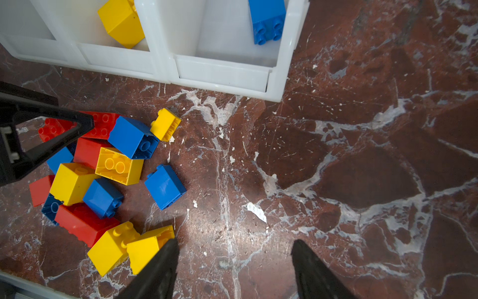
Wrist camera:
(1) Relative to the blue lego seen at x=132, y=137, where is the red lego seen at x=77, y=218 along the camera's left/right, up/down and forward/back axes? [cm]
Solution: Left 7.4 centimeters, down 9.0 centimeters, forward 1.3 centimeters.
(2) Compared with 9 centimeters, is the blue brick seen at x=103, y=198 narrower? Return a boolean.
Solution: True
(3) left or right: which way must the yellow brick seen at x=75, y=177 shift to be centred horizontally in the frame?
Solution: Right.
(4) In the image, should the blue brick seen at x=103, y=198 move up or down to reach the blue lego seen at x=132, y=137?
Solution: Up.
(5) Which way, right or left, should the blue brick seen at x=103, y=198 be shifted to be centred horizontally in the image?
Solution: Right.
